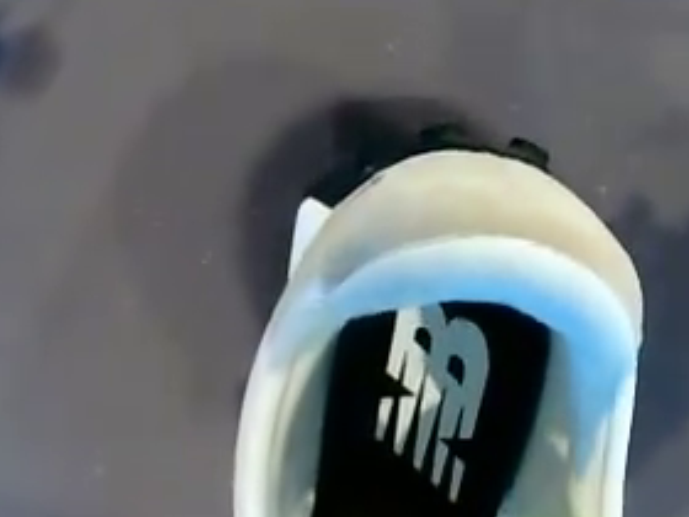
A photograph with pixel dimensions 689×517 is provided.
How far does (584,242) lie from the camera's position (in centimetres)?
6.7

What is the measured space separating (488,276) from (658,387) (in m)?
0.156

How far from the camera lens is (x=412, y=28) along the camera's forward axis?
175 millimetres

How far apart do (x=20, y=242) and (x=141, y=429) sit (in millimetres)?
93

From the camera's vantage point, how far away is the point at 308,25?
177mm

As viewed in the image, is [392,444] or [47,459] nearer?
[392,444]

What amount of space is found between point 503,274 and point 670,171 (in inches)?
5.99

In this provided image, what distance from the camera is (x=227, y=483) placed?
0.600 ft

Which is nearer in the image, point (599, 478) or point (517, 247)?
point (517, 247)

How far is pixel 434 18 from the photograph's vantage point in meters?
0.175

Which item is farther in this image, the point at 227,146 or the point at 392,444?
the point at 227,146

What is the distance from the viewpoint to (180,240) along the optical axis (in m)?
0.182

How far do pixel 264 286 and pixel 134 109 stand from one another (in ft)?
0.284

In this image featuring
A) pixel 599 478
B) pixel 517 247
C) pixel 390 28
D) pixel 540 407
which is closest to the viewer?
pixel 517 247

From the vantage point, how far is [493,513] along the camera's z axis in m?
0.133

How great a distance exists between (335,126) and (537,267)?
126mm

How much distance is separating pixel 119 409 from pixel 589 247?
0.181 meters

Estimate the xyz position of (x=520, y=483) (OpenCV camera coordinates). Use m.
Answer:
(0.048, 0.062, 0.127)

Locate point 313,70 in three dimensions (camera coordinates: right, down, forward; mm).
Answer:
(-13, -68, 178)

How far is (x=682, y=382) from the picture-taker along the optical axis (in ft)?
0.565

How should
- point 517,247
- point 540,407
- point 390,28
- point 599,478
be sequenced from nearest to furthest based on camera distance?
point 517,247 → point 599,478 → point 540,407 → point 390,28

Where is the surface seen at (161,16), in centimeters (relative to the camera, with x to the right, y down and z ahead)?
(-7.5, -9.8, 18.1)

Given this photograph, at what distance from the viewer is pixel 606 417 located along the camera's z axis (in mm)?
89
